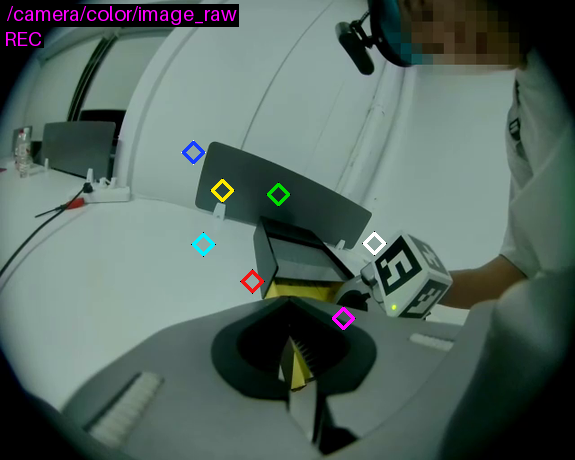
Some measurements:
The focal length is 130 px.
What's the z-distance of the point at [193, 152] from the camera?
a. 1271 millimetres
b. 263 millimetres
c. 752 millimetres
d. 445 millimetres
d. 445 millimetres
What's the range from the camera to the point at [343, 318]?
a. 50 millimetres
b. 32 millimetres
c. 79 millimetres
a. 50 millimetres
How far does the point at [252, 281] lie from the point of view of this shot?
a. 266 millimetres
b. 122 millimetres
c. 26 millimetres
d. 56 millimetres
a. 266 millimetres
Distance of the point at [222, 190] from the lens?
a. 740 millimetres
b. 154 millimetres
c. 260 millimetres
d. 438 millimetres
d. 438 millimetres
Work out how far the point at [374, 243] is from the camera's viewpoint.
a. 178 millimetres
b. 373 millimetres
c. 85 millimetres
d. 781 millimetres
d. 781 millimetres
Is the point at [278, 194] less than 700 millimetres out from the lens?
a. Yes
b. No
a. Yes
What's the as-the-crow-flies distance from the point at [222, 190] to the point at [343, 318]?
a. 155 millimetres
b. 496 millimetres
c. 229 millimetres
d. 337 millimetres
b. 496 millimetres
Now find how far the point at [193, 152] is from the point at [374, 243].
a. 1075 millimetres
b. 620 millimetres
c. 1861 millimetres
a. 1075 millimetres
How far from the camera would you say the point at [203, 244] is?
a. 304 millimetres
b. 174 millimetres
a. 304 millimetres
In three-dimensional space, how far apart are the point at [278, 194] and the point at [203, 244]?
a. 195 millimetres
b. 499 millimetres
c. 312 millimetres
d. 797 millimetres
c. 312 millimetres
